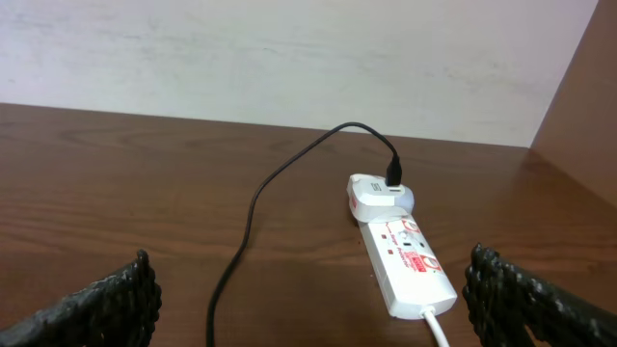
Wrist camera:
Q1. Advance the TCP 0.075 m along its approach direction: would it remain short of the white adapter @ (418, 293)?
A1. Yes

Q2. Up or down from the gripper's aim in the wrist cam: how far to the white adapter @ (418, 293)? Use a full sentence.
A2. Looking through the wrist camera, the vertical separation between the gripper's forward line and the white adapter @ (418, 293) is 0.140 m down.

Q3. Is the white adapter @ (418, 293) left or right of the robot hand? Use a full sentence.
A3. Relative to the end effector, the white adapter @ (418, 293) falls on the right.

